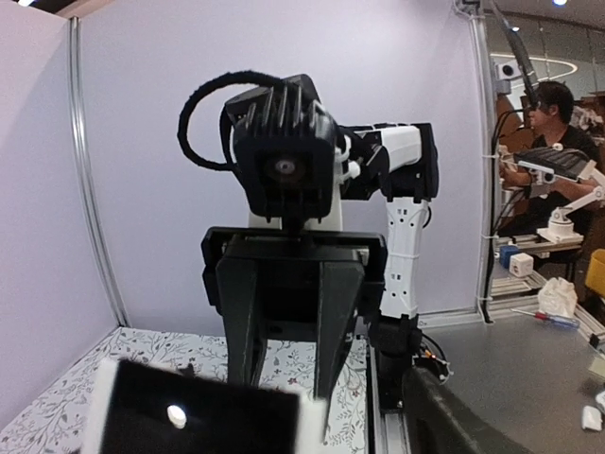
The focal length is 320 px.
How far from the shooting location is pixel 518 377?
459 mm

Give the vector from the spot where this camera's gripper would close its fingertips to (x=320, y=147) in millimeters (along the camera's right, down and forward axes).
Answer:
(7, -77, 11)

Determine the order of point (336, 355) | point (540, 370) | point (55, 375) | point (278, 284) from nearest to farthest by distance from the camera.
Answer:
point (336, 355) → point (278, 284) → point (540, 370) → point (55, 375)

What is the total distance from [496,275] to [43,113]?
1361 mm

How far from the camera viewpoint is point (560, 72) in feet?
10.163

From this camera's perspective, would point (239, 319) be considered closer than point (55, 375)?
Yes

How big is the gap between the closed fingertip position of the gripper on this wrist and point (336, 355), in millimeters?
36

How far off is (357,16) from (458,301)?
704 mm

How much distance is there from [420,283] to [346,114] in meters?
0.423

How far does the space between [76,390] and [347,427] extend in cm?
58.9

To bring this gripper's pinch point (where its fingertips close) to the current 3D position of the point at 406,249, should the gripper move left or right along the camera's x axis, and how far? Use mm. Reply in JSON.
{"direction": "right", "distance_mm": 166}

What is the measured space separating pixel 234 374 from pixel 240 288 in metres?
0.040

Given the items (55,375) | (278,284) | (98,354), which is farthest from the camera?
(98,354)

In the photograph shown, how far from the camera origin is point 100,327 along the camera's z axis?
30.72 inches

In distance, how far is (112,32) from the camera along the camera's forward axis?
2.181 feet

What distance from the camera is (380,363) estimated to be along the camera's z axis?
535mm

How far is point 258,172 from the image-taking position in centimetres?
12.2

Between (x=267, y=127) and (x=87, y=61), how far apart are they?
0.935m

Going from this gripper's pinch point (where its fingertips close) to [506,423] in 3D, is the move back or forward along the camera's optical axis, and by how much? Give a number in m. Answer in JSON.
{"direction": "back", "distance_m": 0.038}

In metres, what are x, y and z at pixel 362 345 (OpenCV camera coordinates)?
(0.137, 0.269, 0.668)

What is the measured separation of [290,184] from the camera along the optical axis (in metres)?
0.128

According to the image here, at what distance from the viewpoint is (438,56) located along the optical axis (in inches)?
23.17

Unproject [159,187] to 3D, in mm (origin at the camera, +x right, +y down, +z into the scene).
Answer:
(-352, -89, 752)

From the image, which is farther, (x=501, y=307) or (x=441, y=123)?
(x=501, y=307)

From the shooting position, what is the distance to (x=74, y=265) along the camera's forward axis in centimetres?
71.9

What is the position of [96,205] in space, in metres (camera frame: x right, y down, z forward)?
(-0.579, -0.050, 0.795)

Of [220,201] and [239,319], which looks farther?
[220,201]
